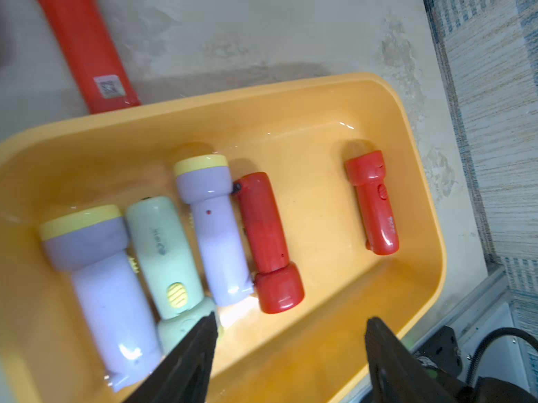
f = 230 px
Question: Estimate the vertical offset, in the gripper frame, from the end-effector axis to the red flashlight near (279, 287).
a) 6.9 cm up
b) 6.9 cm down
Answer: b

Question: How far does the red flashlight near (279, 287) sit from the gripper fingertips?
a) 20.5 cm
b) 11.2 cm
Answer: b

